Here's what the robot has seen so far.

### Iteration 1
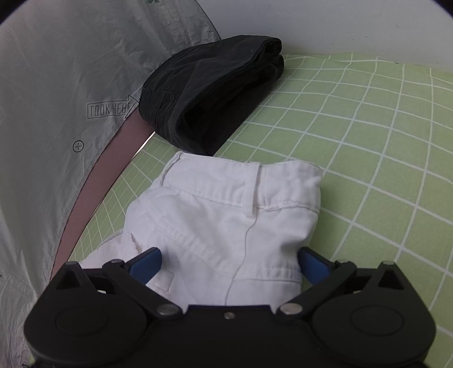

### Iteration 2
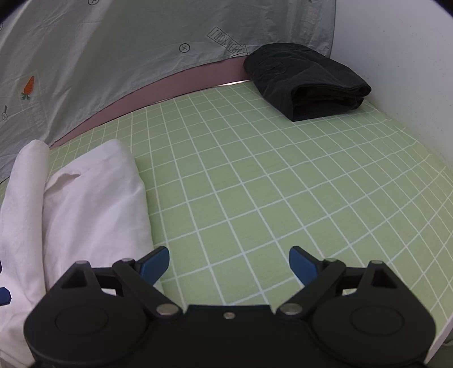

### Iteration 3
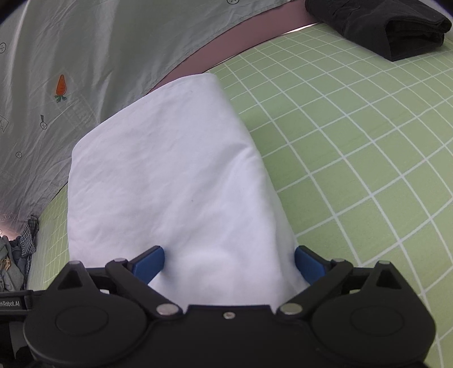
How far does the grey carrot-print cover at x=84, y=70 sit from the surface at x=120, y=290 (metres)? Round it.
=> 0.51 m.
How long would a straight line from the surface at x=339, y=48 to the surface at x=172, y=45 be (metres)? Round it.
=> 0.35 m.
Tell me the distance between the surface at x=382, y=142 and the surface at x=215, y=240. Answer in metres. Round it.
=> 0.19 m.
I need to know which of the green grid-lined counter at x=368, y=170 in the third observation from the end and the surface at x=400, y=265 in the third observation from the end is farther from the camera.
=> The green grid-lined counter at x=368, y=170 in the third observation from the end.
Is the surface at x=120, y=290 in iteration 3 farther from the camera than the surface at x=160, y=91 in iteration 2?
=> No.
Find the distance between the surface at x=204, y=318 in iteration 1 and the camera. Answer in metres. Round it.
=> 0.05 m.
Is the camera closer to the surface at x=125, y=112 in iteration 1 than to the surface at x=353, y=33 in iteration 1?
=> No.
